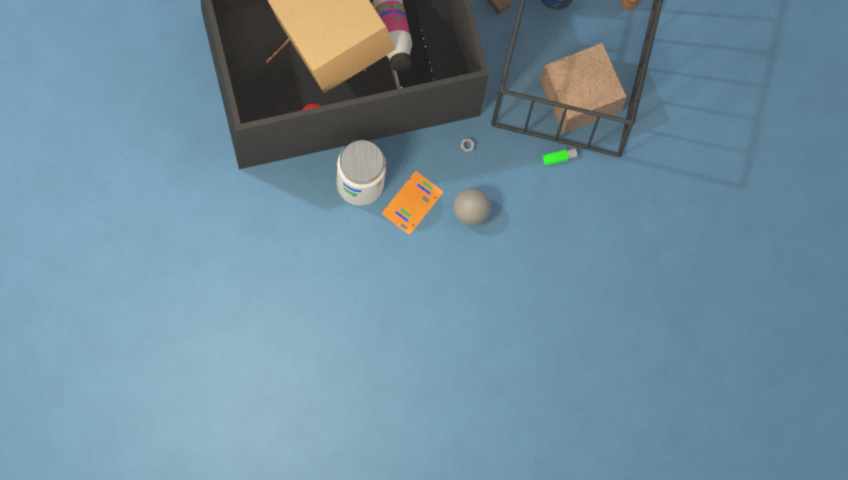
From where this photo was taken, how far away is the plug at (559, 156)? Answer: 4.71 m
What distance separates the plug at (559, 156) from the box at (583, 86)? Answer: 0.12 m
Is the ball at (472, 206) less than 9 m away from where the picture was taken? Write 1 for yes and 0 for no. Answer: 1
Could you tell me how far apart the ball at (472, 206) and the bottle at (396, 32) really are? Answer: 0.29 m
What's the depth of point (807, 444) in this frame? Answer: 4.63 m
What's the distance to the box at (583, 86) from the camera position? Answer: 4.67 m
